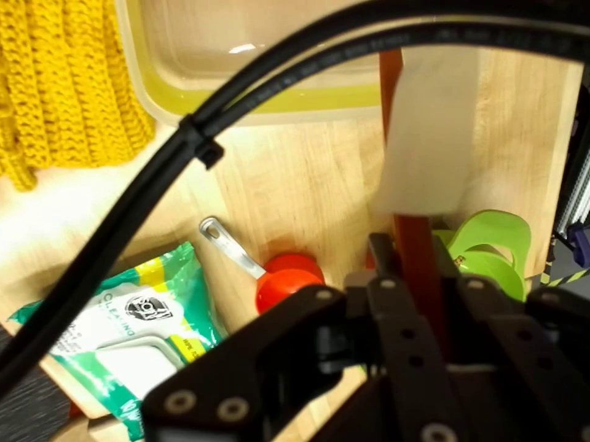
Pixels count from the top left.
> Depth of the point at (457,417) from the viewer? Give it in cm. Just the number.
7.1
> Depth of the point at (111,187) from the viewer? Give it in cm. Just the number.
39.2
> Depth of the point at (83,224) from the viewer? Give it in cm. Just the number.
40.7
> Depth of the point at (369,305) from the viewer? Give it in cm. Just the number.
11.8
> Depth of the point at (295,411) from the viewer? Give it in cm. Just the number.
11.1
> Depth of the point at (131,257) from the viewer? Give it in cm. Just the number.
43.5
